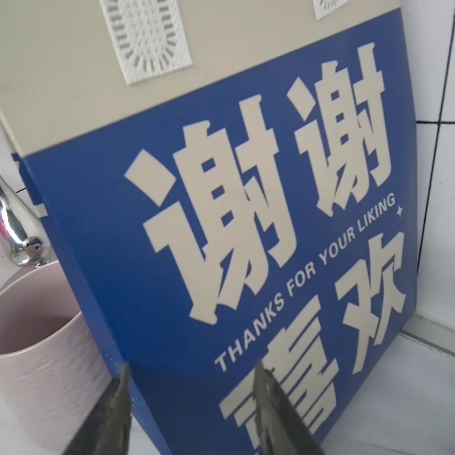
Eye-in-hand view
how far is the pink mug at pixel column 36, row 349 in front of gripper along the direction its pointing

61mm.

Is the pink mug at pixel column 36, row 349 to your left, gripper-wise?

Yep.

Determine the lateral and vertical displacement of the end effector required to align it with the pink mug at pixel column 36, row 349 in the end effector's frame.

89mm left / 55mm down.

